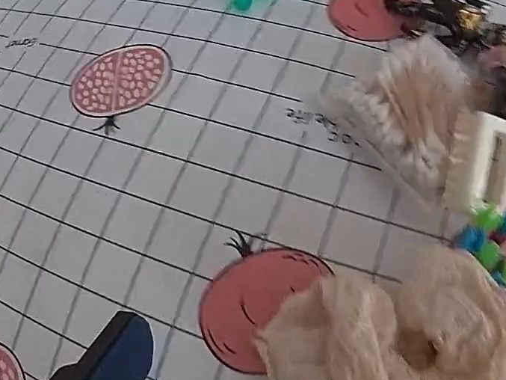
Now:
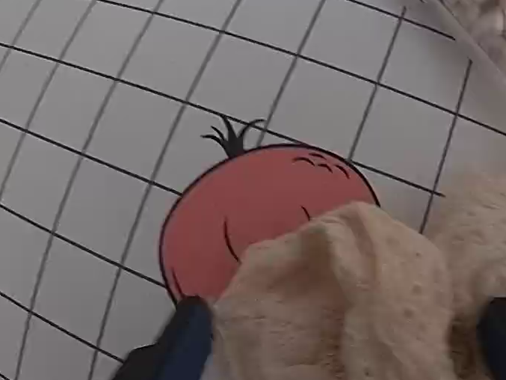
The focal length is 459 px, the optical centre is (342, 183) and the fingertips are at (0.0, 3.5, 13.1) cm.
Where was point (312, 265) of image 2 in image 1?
[315, 305]
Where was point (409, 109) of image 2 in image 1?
[356, 222]
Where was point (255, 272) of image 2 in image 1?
[289, 310]
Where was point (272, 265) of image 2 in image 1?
[297, 306]
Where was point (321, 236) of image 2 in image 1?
[319, 287]
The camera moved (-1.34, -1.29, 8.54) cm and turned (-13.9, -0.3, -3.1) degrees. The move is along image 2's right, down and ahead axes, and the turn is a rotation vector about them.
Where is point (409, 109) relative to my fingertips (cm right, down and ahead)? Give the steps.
In image 1: (356, 222)
Lens distortion: small
Without the rotation = (356, 222) rotated by (13.9, 0.3, 3.1) degrees = (359, 111)
Disparity in x = 359 - 409 = -50 px
Pixels from centre = 359 - 342 = 17 px
Depth = (focal length * move right - pixels from centre * move ahead) / disparity = (459 * (-1.34) - 17 * 8.54) / (-50) = (-615.06 - 145.18) / (-50) = -760.24 / (-50) = 15.2 cm
Right of the camera = (x - centre x) * depth / focal length = (409 - 342) * 15.2 / 459 = 2.2 cm
Down from the camera = (y - centre y) * depth / focal length = (109 - 183) * 15.2 / 459 = -2.5 cm
From the fingertips = (right, down, depth) - fingertips = (2.2, -2.5, 15.2) - (0.0, 3.5, 13.1) = (2.2, -6.0, 2.1) cm
Between the fingers? no
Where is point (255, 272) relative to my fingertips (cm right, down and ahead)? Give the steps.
In image 1: (289, 310)
Lens distortion: too large to triangulate
Depth by eye ~ 11.8 cm
Right of the camera = (x - centre x) * depth / focal length = (255 - 342) * 11.8 / 459 = -2.2 cm
Down from the camera = (y - centre y) * depth / focal length = (272 - 183) * 11.8 / 459 = 2.3 cm
From the fingertips = (right, down, depth) - fingertips = (-2.2, 2.3, 11.8) - (0.0, 3.5, 13.1) = (-2.2, -1.2, -1.3) cm
Between the fingers? maybe
